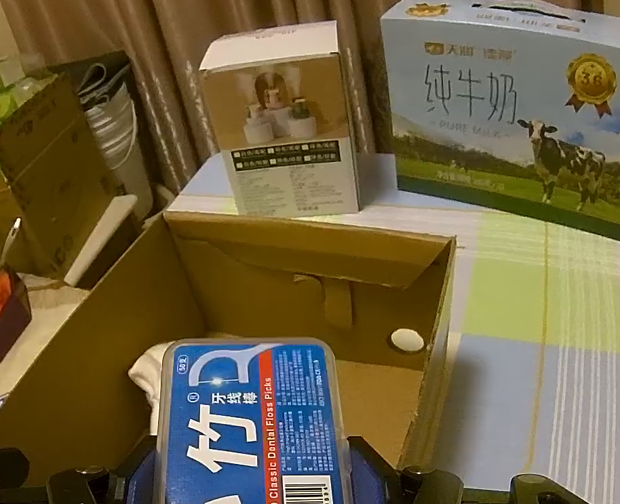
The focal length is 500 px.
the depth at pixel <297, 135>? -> The z-distance from the camera to pixel <297, 135> is 494 mm.
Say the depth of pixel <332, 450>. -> The distance from the camera to pixel <332, 450> comes out to 121 mm.
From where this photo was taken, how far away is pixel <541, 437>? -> As far as I can tell, pixel <541, 437> is 318 mm from the camera.
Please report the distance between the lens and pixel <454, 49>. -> The distance from the camera to pixel <454, 49> is 437 mm.
